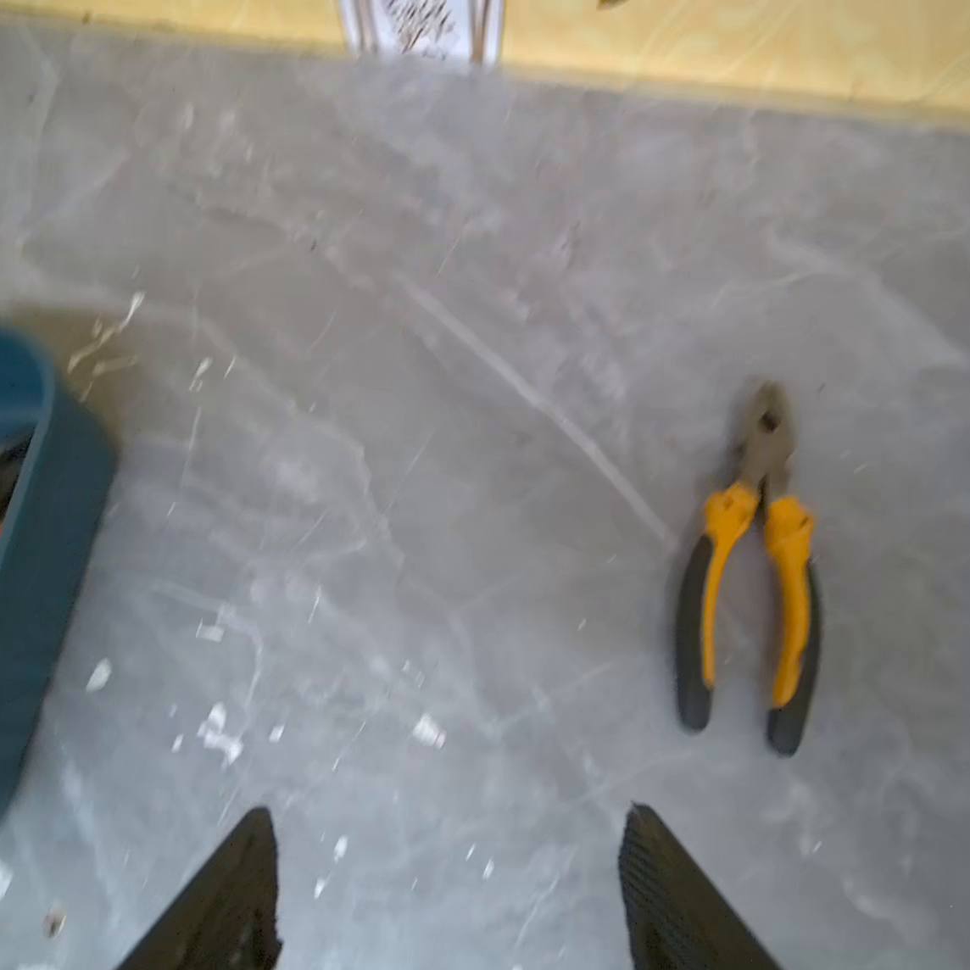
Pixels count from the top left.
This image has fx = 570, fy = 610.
L/R offset from the gripper to the yellow-orange pliers at column 767, row 439 - 161 mm right
the yellow-orange pliers at column 767, row 439 depth along approach from fingertips - 207 mm
